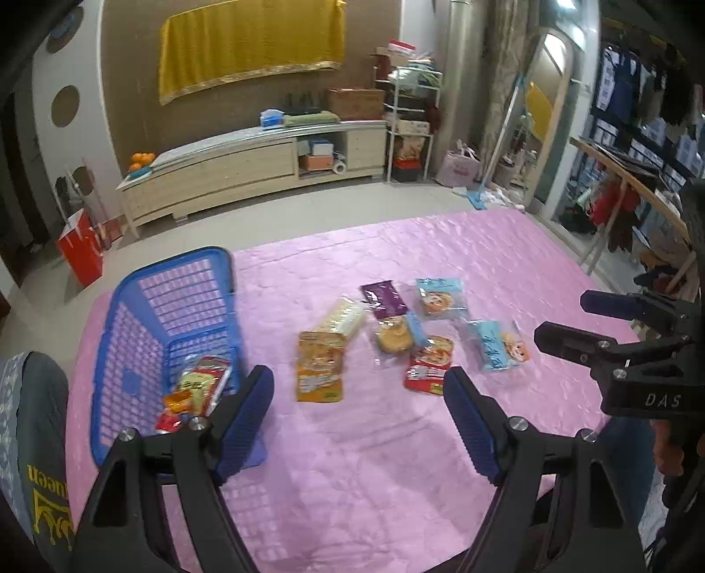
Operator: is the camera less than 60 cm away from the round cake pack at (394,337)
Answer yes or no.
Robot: Yes.
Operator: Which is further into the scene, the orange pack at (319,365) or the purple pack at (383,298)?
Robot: The purple pack.
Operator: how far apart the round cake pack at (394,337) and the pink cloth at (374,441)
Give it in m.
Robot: 0.136 m.
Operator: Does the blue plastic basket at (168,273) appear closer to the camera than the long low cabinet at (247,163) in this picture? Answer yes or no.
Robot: Yes.
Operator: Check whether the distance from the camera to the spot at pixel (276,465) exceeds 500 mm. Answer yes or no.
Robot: No.
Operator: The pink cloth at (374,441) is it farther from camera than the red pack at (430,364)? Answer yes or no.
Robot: No.
